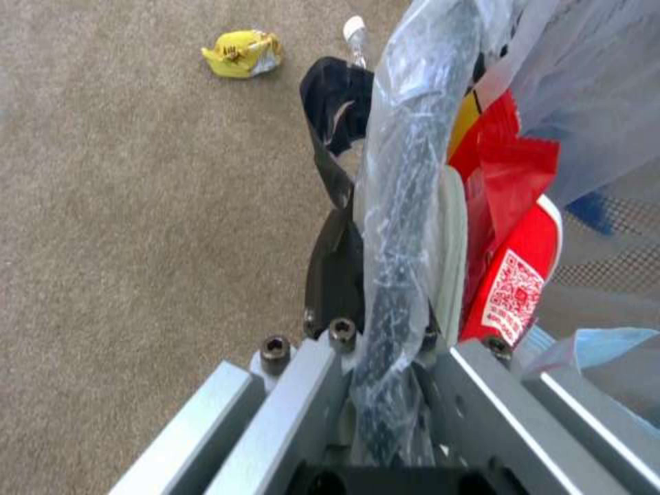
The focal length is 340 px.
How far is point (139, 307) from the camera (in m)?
0.33
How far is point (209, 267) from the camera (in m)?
0.36
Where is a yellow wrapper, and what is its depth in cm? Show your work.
Location: (244, 53)
Edge pixels: (207, 60), (282, 47)
Span in pixels = √((282 − 207)² + (60 − 47)²) = 76 px
Physical span ≈ 9.4 cm
Depth = focal length × physical span / span in pixels = 340 × 9.4 / 76 = 42.1 cm
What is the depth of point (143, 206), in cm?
36.2
